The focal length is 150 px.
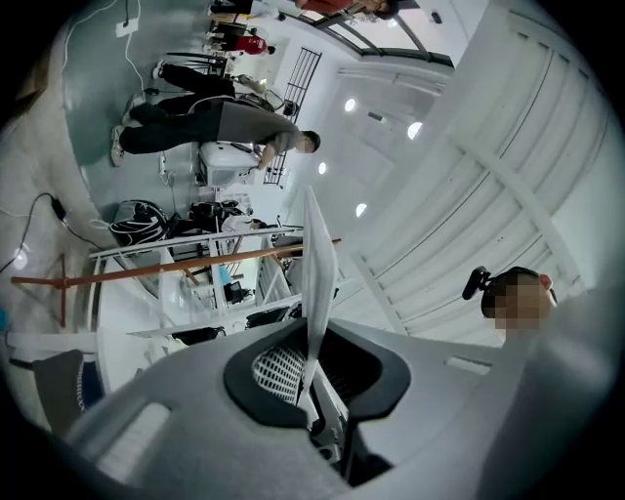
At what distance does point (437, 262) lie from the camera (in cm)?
133.5

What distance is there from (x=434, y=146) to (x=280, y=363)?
183.3 centimetres

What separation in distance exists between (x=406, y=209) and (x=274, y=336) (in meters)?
1.901

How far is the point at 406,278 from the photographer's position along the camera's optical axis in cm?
168.6

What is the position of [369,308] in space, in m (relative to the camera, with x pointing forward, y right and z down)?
(2.255, 0.965, 1.011)

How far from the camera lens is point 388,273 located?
1.919m

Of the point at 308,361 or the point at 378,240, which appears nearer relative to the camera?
the point at 308,361

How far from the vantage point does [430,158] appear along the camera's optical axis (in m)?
1.086

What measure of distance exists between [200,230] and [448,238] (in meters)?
3.320

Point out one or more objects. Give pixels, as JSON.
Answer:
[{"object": "shelf", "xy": [317, 284]}]

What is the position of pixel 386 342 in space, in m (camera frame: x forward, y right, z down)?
(0.065, 0.040, 0.050)

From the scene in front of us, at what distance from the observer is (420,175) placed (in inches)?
48.45

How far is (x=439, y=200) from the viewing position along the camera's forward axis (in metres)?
1.223

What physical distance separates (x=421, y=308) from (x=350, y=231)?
1.477m

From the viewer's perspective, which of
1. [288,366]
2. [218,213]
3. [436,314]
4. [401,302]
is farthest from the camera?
[218,213]

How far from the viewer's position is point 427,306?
1460 millimetres

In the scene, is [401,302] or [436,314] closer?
[436,314]

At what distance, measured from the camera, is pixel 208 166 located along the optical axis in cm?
76.4
